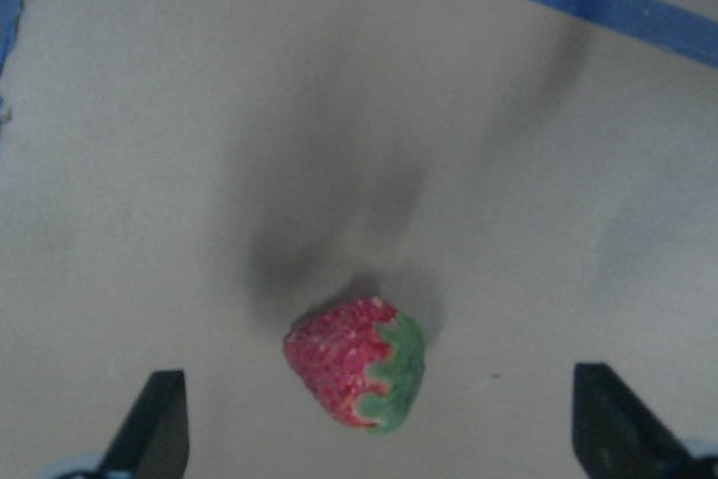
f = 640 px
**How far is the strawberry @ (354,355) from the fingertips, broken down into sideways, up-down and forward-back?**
Estimate: 0.6 cm left, 1.1 cm up and 0.9 cm back.

